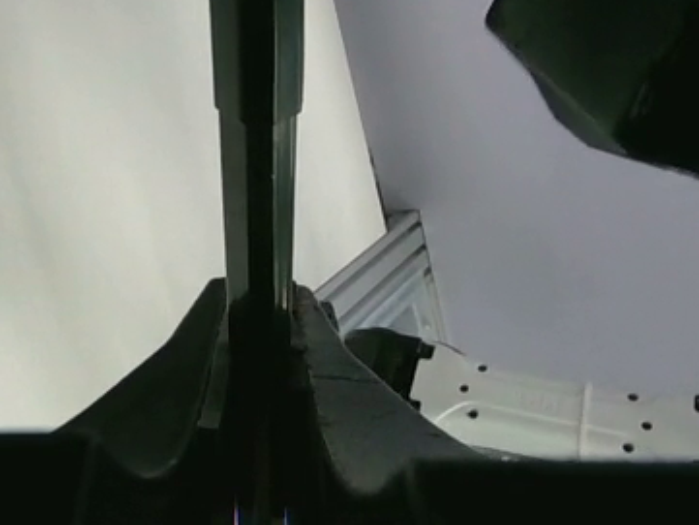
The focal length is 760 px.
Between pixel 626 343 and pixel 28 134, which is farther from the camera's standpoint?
pixel 626 343

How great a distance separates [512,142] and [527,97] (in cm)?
5.2

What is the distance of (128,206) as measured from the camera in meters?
0.545

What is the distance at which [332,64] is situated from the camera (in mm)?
772

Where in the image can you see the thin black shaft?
[254, 33]

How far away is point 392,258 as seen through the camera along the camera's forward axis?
0.869 m

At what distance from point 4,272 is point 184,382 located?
416 mm

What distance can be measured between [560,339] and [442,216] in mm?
196

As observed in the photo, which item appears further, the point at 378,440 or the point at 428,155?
the point at 428,155

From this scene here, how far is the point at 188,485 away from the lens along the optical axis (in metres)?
0.072

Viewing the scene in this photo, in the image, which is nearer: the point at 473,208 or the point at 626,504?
the point at 626,504

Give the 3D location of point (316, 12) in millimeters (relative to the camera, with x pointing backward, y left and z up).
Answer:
(-747, 33, 251)

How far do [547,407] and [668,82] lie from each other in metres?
0.355

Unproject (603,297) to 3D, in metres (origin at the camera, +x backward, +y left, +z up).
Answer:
(-0.870, -0.274, -0.036)

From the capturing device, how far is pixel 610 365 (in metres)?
0.902

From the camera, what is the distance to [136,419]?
83mm

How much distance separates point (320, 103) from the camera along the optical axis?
2.476 ft

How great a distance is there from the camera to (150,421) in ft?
0.270
